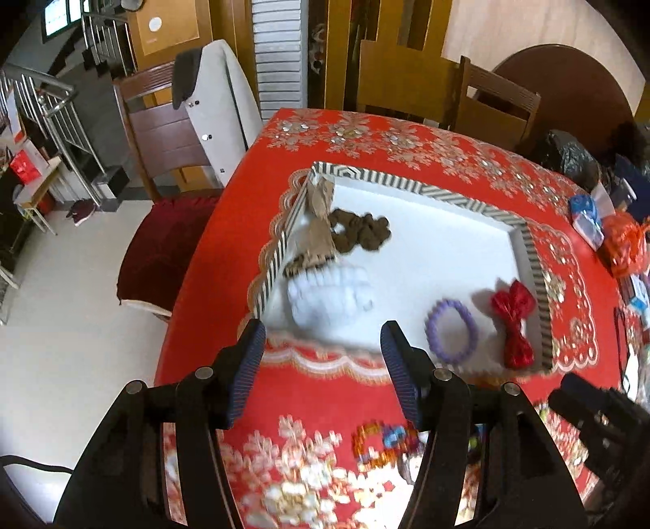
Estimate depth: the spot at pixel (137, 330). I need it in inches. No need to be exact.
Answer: 37 in
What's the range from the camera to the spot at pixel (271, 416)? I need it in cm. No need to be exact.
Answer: 19 cm
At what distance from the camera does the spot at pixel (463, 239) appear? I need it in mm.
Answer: 296 mm
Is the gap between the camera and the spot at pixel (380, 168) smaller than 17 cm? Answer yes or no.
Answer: no
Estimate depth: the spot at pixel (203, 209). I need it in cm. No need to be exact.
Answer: 74 cm
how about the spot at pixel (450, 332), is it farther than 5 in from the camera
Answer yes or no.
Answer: yes
